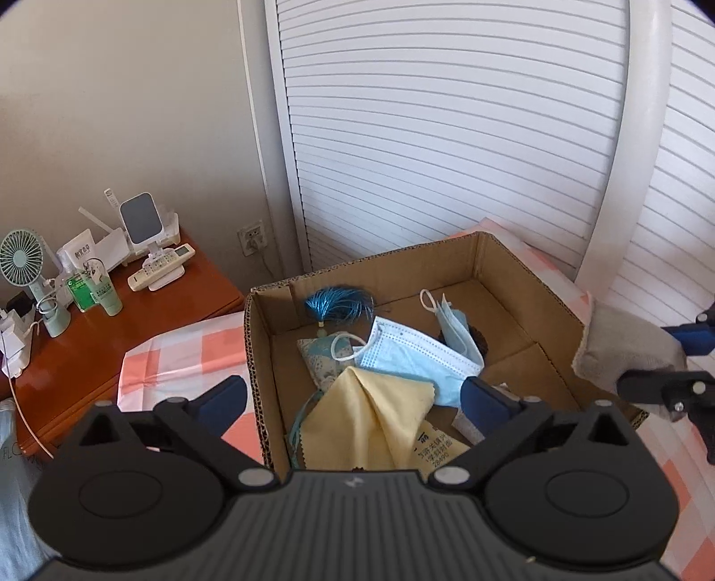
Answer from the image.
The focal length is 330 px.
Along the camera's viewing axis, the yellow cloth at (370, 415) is 23 cm out.
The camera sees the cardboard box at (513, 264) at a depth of 30 cm.
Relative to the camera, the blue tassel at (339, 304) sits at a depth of 31 cm.
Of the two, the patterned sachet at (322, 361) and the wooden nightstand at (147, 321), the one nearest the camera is the patterned sachet.
